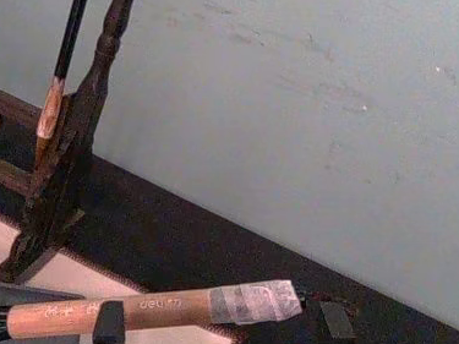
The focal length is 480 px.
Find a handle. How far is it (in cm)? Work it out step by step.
Pixel: (257, 301)
Endpoints: (7, 326), (296, 298)
Size in the image = √((296 - 7)² + (326 - 298)²) = 290 px
Physical size ≈ 11.4 cm
Distance = focal length · physical size / size in the image = 480 · 11.4 / 290 = 18.9 cm
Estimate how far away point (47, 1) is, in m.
0.459
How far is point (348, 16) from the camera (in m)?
0.392
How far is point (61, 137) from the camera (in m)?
0.285
